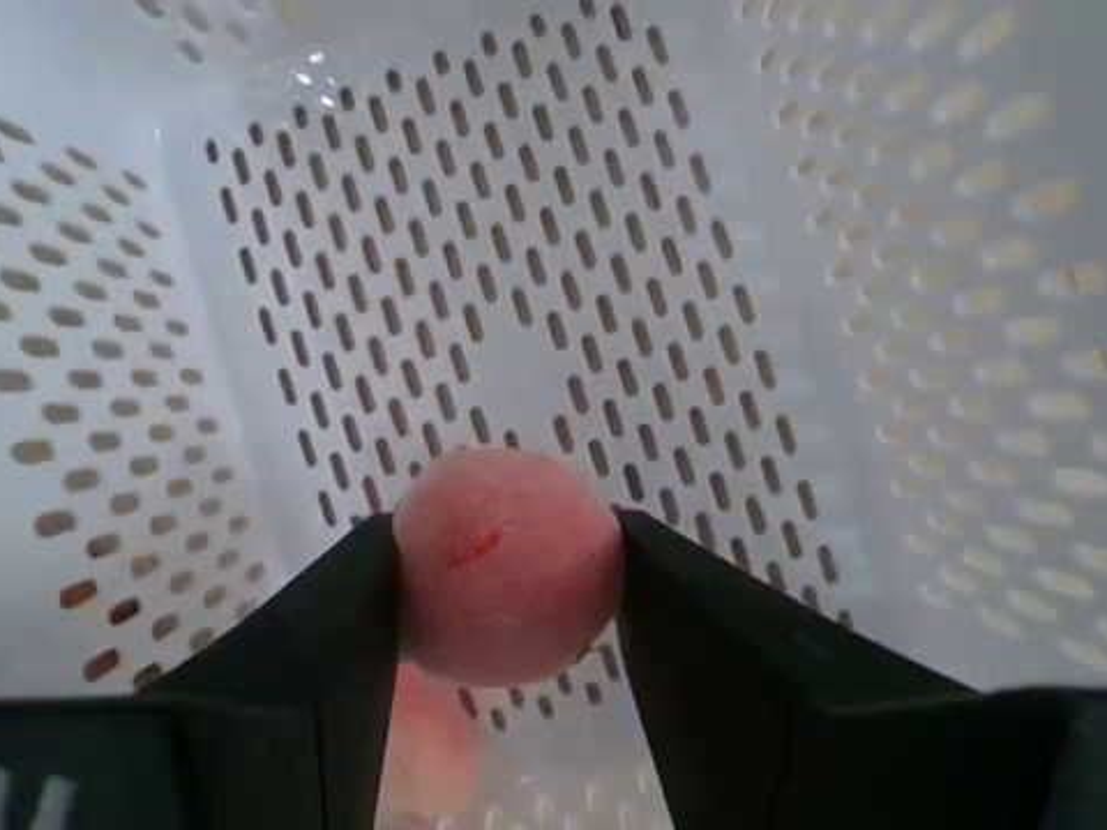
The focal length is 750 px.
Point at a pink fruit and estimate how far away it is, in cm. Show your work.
Location: (508, 538)
Edge pixels: (508, 450), (508, 683)
Size in pixels = 683 − 450 = 233 px
Physical size ≈ 3.0 cm
Depth = focal length × physical size / size in pixels = 750 × 3.0 / 233 = 9.7 cm
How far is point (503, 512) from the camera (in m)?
0.095
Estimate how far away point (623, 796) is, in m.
0.166
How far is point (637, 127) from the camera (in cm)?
15.7
